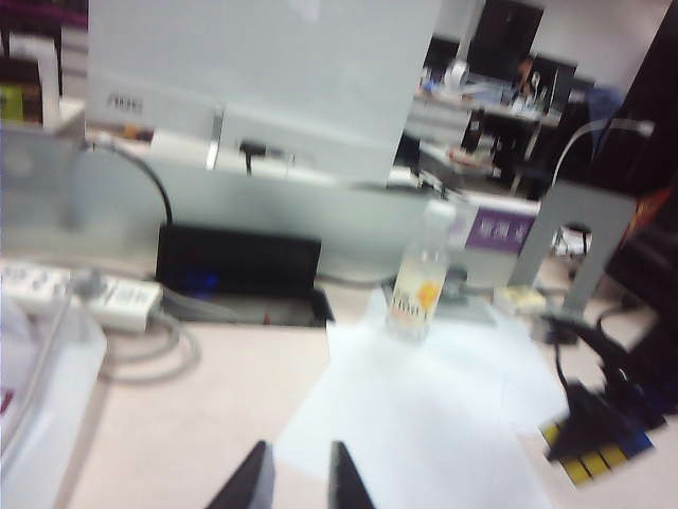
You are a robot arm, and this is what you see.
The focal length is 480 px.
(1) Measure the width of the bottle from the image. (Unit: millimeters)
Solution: Around 60 millimetres, I'd say.
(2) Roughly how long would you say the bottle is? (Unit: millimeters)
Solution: 198 millimetres end to end.
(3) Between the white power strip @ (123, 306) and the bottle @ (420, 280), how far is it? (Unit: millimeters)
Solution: Best guess: 366 millimetres.
